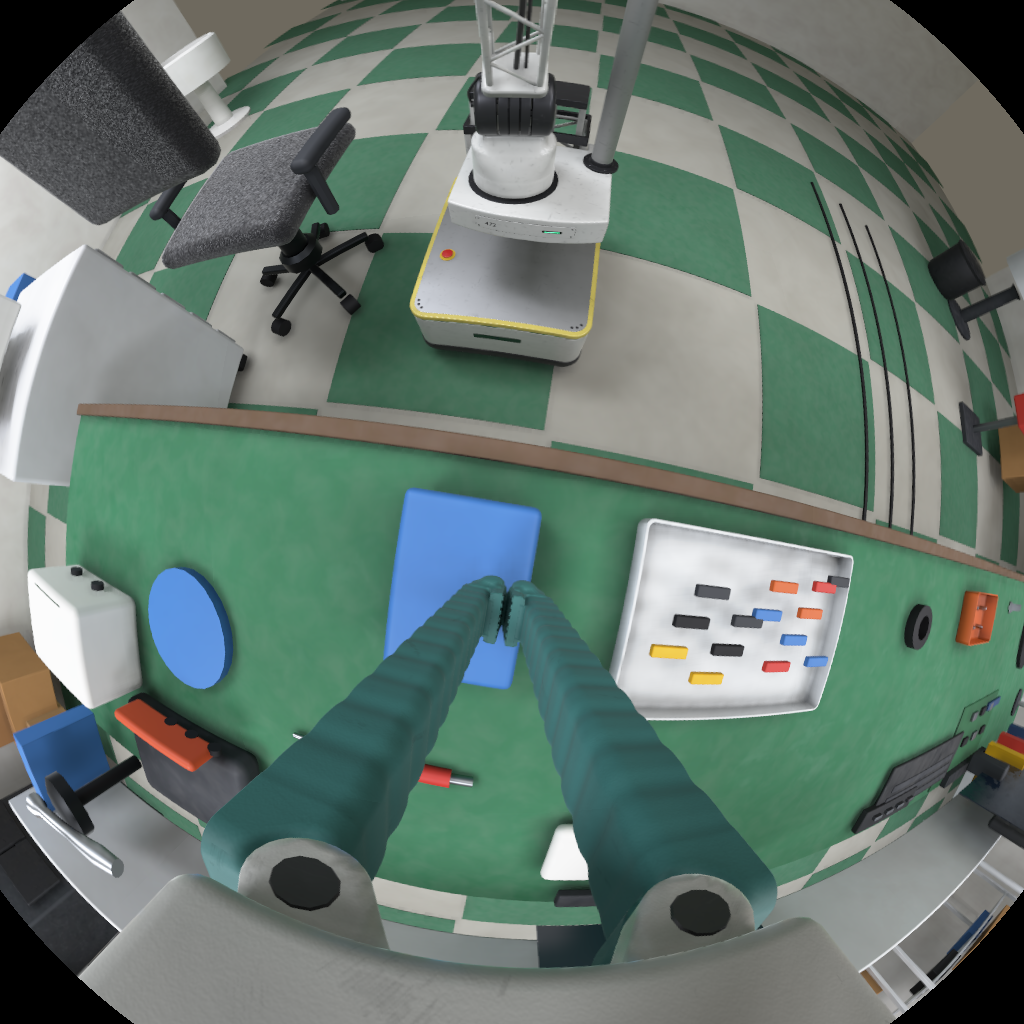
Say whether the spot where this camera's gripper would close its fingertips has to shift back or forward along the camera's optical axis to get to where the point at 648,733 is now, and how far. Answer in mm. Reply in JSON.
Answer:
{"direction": "back", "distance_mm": 201}

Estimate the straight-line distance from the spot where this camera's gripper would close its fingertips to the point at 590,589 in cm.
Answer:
17.1

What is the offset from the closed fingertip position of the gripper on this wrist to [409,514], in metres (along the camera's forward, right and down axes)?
(0.051, -0.088, -0.074)

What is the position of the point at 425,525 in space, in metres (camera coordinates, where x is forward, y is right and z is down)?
(0.344, -0.079, 0.012)

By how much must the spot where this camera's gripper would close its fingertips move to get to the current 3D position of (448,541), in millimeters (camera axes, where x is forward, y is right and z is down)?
(51, -52, -49)

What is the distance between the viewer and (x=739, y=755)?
0.43 metres

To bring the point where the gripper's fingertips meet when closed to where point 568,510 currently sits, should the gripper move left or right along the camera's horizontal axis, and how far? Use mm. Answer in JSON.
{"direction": "right", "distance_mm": 70}

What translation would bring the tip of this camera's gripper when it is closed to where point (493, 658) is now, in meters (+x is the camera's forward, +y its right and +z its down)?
(0.049, -0.011, 0.061)

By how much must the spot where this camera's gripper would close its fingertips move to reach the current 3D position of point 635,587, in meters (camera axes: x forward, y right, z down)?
(0.108, 0.142, 0.007)

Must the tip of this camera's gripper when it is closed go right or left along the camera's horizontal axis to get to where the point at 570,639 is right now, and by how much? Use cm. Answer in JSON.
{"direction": "right", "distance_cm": 3.5}

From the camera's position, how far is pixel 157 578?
40.9 cm

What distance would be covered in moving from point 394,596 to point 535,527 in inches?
5.78

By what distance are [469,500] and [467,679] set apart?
171mm

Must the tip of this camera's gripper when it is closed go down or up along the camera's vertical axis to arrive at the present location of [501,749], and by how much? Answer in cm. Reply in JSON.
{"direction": "down", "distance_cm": 22.9}

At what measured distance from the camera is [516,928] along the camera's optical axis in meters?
1.17

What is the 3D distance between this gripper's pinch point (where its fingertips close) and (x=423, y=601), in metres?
0.09

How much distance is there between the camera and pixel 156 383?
0.77 metres

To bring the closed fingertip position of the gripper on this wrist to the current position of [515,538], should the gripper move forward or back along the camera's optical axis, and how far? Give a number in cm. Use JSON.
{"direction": "forward", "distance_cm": 5.1}

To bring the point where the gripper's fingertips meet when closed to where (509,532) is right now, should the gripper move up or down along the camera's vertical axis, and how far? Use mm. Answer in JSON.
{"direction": "up", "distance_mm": 58}

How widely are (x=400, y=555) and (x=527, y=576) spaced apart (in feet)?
0.39
